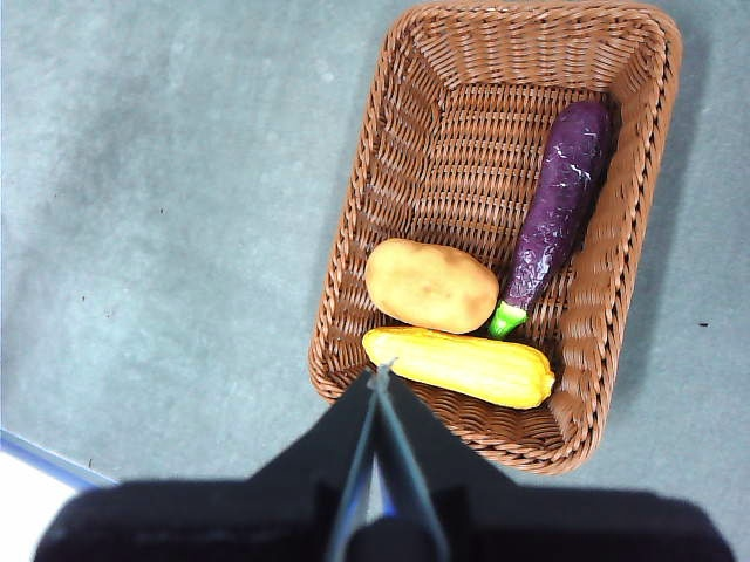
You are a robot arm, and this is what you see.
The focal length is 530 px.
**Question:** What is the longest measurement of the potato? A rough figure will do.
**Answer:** 90 millimeters

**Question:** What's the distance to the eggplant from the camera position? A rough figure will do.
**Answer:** 340 millimeters

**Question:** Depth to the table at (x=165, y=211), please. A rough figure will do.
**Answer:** 503 millimeters

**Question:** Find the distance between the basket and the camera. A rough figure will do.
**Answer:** 388 millimeters

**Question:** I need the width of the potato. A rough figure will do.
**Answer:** 55 millimeters

